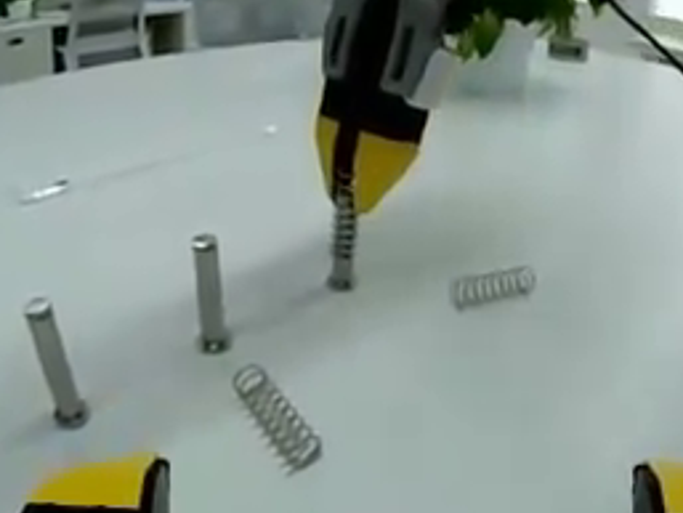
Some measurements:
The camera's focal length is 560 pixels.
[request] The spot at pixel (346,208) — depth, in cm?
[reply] 30.6 cm
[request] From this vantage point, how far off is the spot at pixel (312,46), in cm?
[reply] 129.0 cm
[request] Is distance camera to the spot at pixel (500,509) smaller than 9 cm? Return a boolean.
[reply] false
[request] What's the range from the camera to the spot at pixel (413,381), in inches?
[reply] 10.0 in
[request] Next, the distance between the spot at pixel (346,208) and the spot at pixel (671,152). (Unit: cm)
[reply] 53.4 cm
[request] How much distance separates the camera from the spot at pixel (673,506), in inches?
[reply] 3.3 in
